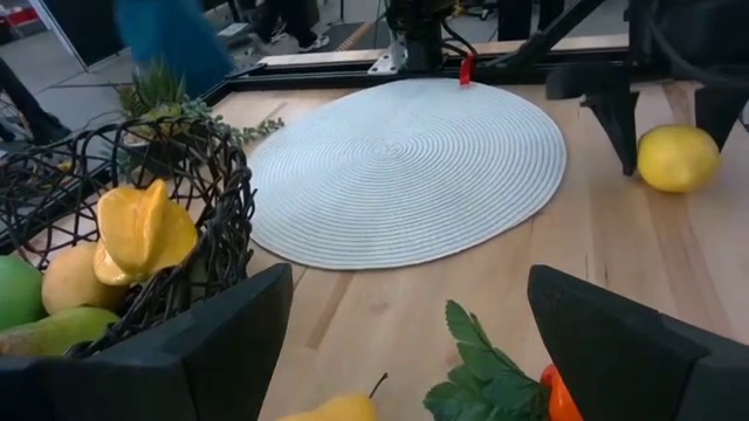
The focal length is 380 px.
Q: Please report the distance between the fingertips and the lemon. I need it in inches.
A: 12.4
